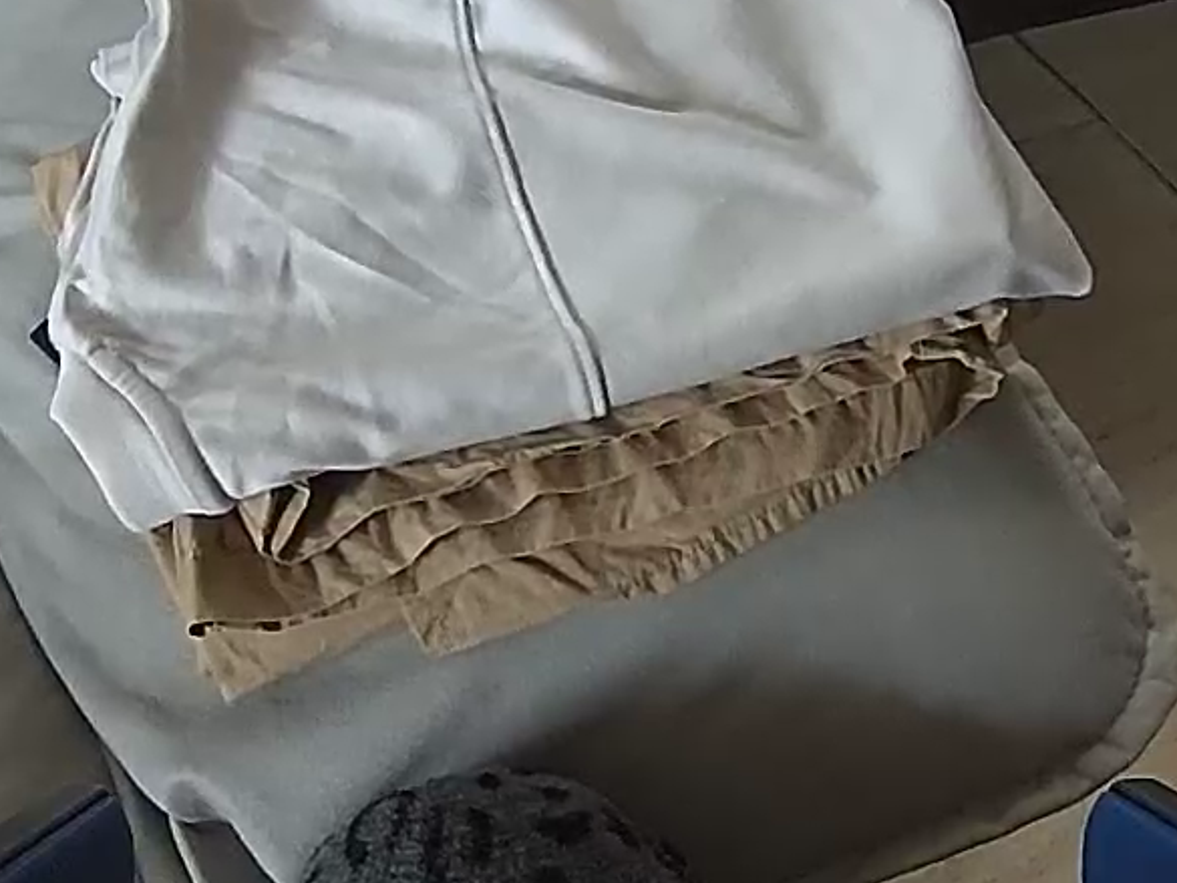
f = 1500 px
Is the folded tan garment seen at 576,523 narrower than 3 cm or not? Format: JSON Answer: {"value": false}
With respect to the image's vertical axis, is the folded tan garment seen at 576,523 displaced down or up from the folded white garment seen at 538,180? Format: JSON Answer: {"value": "down"}
